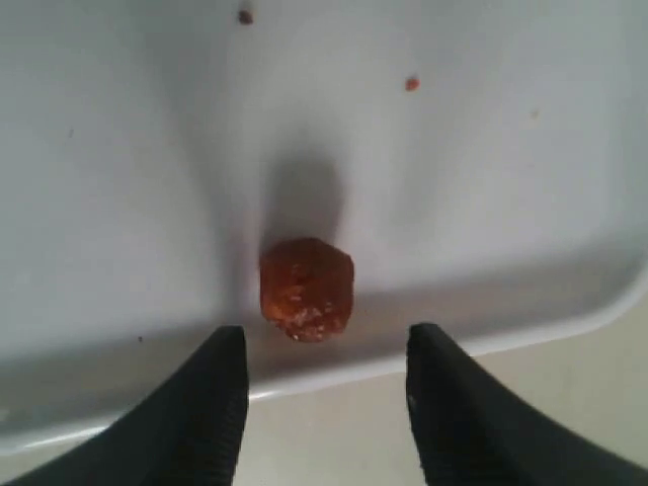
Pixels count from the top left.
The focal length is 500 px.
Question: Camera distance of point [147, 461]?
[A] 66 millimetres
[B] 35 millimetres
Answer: [A] 66 millimetres

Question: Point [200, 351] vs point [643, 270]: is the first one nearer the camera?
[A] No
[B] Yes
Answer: [B] Yes

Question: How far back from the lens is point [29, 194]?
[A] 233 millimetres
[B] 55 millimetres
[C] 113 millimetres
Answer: [C] 113 millimetres

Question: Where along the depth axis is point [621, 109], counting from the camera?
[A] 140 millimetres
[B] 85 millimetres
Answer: [A] 140 millimetres

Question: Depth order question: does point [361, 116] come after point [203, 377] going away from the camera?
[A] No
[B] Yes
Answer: [B] Yes

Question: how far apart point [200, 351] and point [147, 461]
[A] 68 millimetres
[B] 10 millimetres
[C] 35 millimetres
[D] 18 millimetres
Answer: [C] 35 millimetres

